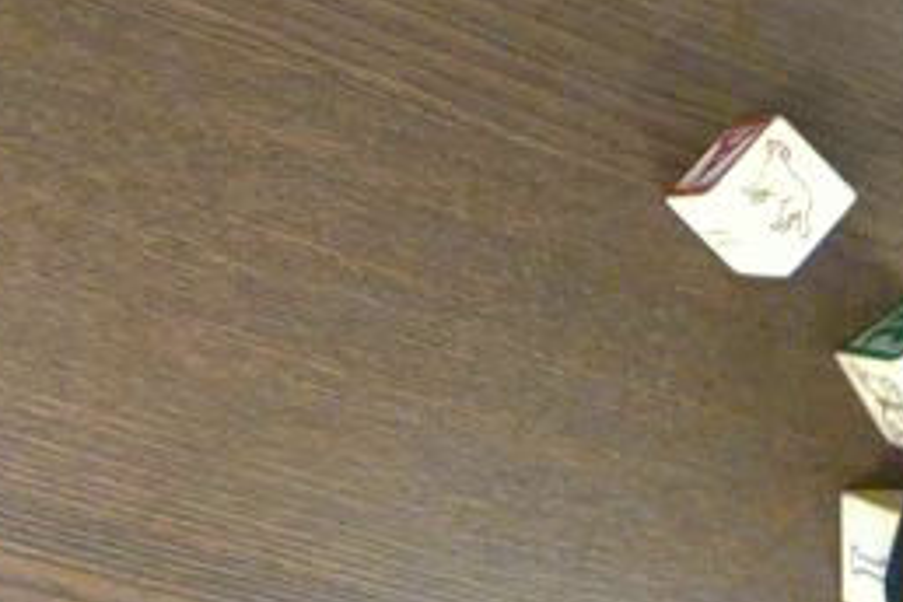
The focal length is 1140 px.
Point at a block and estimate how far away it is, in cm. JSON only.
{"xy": [764, 197], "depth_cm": 29.3}
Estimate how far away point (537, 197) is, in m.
0.318
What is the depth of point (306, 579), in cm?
30.1
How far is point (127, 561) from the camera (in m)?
0.296
